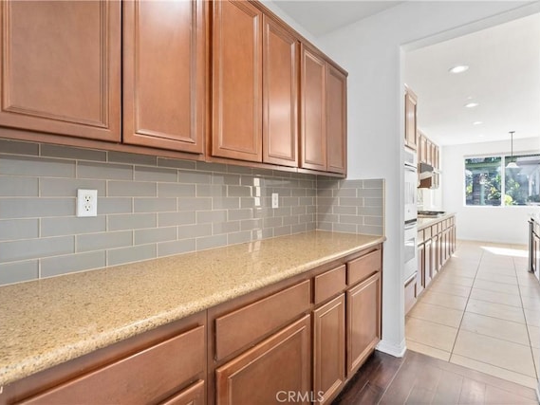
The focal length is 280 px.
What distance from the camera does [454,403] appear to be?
5.18 ft

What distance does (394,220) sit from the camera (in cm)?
208

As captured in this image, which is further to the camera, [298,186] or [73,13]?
[298,186]

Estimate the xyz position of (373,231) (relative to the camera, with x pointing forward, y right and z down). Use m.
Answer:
(2.17, 0.83, 0.23)

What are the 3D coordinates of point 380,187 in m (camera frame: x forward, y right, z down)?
(2.13, 0.87, -0.12)

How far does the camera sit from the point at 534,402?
1.57 metres

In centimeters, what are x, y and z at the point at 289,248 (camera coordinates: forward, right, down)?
(166, 12, 28)

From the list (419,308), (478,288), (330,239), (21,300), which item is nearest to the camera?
(21,300)

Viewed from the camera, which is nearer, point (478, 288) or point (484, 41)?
point (484, 41)

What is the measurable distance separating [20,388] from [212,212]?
113 cm

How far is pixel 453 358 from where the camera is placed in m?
2.02

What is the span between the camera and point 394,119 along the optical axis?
6.77 feet

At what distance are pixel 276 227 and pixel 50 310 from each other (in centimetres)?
147

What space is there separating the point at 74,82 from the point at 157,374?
925 mm

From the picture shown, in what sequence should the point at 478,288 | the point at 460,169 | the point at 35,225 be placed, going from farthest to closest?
the point at 460,169 > the point at 478,288 > the point at 35,225

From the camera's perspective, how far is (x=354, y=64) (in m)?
2.26

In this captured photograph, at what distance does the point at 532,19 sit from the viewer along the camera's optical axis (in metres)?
2.13

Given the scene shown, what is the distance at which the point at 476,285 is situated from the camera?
3.61 meters

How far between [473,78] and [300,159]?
2854 mm

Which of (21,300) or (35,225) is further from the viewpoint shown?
(35,225)

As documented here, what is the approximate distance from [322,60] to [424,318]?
256cm

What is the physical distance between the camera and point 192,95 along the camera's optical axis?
1215 millimetres

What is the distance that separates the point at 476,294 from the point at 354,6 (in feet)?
11.3
